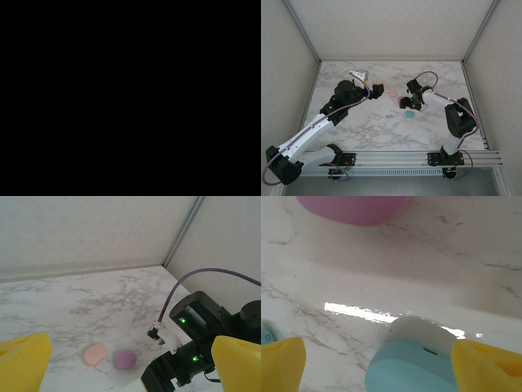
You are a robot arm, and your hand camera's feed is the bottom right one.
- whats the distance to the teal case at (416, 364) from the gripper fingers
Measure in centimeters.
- 3.0 centimeters
